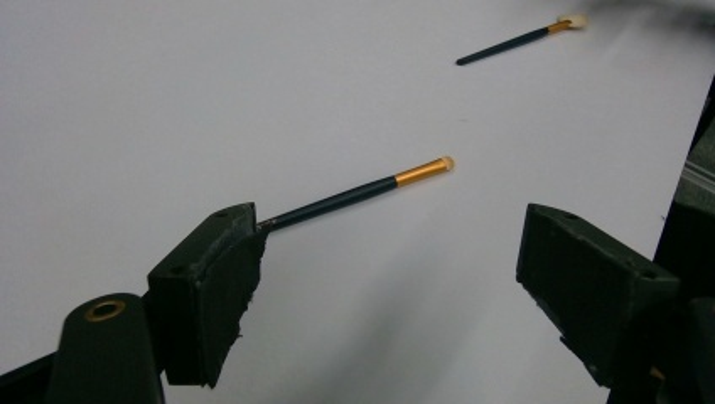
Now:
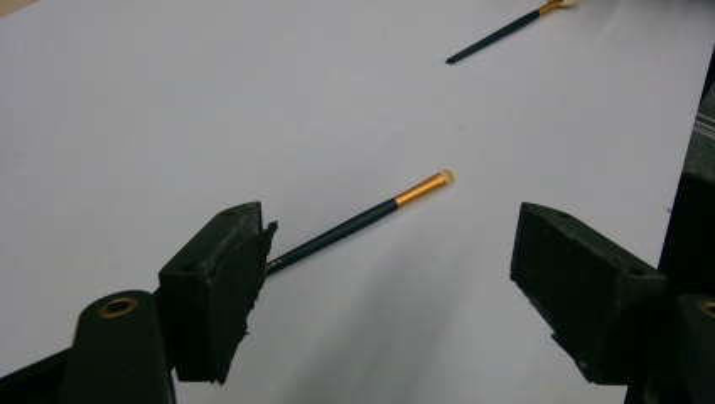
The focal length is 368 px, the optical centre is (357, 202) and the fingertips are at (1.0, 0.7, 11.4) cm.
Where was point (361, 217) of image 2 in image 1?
[360, 189]
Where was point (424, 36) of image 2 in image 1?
[435, 38]
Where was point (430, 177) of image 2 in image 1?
[432, 161]
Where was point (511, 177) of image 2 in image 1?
[512, 170]
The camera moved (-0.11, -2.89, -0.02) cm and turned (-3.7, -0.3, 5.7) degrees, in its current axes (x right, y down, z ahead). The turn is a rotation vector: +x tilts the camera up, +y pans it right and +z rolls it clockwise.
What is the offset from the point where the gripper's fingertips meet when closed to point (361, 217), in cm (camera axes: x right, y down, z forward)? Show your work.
In image 1: (360, 189)
Lens distortion: small
With the camera's turn undone = (360, 189) rotated by (3.7, 0.3, -5.7) degrees = (359, 165)
Shift in y = 165 − 217 = -52 px
Pixels from centre = 165 − 202 = -37 px
Depth = (focal length × move down − pixels from centre × move ahead) / shift = (368 × (-2.89) − (-37) × (-0.02)) / (-52) = (-1063.52 − 0.74) / (-52) = -1064.26 / (-52) = 20.5 cm
Right of the camera = (x − centre x) × depth / focal length = (361 − 357) × 20.5 / 368 = 0.2 cm
Down from the camera = (y − centre y) × depth / focal length = (217 − 202) × 20.5 / 368 = 0.8 cm
Offset = (right, down, depth) − fingertips = (0.2, 0.8, 20.5) − (1.0, 0.7, 11.4) = (-0.8, 0.1, 9.1) cm
Between the fingers? no
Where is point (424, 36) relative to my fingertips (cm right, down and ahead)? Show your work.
In image 1: (435, 38)
Lens distortion: small
With the camera's turn undone = (435, 38) rotated by (3.7, 0.3, -5.7) degrees = (421, 1)
Shift in y = 1 − 36 = -35 px
Pixels from centre = 1 − 202 = -201 px
Depth = (focal length × move down − pixels from centre × move ahead) / shift = (368 × (-2.89) − (-201) × (-0.02)) / (-35) = (-1063.52 − 4.02) / (-35) = -1067.54 / (-35) = 30.5 cm
Right of the camera = (x − centre x) × depth / focal length = (424 − 357) × 30.5 / 368 = 5.6 cm
Down from the camera = (y − centre y) × depth / focal length = (36 − 202) × 30.5 / 368 = -13.8 cm
Offset = (right, down, depth) − fingertips = (5.6, -13.8, 30.5) − (1.0, 0.7, 11.4) = (4.6, -14.5, 19.1) cm
Between the fingers? no
